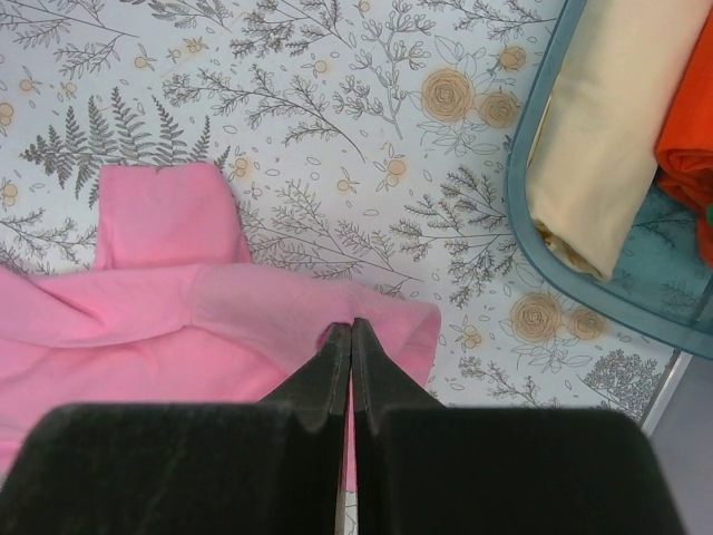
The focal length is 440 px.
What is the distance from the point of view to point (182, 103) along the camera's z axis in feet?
1.071

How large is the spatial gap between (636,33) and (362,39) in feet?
0.589

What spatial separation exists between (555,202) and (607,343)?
14.4 centimetres

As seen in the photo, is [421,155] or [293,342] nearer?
[293,342]

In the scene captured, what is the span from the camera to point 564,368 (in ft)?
1.115

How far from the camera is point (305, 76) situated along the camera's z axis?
32.6 centimetres

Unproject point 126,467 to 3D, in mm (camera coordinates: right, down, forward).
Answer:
(-17, 14, 31)

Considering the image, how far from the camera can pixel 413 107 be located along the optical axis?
327mm

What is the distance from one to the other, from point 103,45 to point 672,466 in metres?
0.552

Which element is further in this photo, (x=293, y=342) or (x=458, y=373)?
(x=458, y=373)

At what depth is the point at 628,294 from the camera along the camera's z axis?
0.336m

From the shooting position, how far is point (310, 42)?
0.324 meters

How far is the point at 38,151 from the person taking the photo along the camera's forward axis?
12.92 inches

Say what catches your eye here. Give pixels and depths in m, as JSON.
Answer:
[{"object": "pink cloth", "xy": [168, 323], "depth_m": 0.306}, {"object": "cream t-shirt", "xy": [607, 124], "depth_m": 0.266}]

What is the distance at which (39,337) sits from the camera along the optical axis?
0.312m

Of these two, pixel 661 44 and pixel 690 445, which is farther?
pixel 690 445

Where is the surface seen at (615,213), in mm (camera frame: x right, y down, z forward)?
(167, -38, 280)

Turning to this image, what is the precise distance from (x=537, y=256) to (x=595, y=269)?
8.2 cm
